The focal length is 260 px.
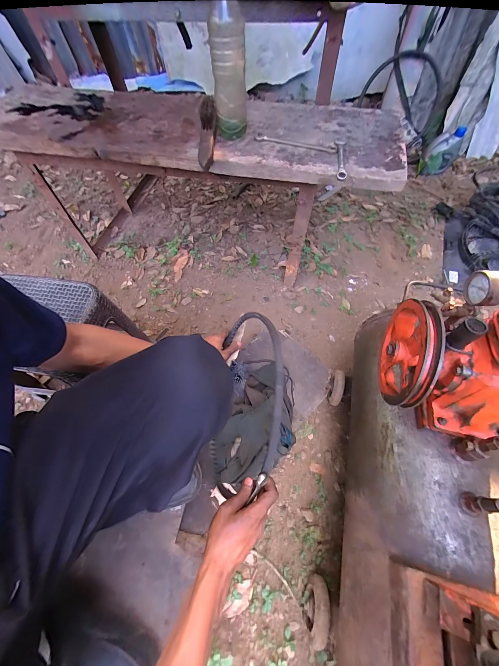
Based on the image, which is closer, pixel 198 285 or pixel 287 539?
pixel 287 539

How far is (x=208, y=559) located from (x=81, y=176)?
1525 millimetres

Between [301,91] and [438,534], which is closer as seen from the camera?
[438,534]

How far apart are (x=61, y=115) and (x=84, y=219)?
1.667 feet

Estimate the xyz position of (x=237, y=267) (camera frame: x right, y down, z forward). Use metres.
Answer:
(-0.046, -0.242, 0.953)

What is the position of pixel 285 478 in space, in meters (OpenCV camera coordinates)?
(0.087, 0.351, 0.620)

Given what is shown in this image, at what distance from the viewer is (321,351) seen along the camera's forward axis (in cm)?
78.4

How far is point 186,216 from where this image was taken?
1.096m

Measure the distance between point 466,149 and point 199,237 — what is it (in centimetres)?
134.6

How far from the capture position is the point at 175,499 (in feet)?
1.691

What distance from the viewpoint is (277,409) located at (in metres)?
0.411

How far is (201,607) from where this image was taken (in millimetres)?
299

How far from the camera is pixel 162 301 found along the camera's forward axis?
878 millimetres

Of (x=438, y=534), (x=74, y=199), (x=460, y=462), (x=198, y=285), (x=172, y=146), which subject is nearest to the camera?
(x=438, y=534)

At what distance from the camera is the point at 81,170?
46.40 inches

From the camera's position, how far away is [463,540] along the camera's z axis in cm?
31.9

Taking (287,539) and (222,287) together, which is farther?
(222,287)

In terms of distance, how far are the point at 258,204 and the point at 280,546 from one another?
1204mm

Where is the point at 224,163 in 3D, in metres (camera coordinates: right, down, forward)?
(-0.051, -0.348, 0.525)

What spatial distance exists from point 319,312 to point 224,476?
562 mm

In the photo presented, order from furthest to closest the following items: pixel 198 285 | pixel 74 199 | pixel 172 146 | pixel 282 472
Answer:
1. pixel 74 199
2. pixel 198 285
3. pixel 282 472
4. pixel 172 146

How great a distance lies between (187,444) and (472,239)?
1.203 m

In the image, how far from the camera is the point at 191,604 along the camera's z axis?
302mm
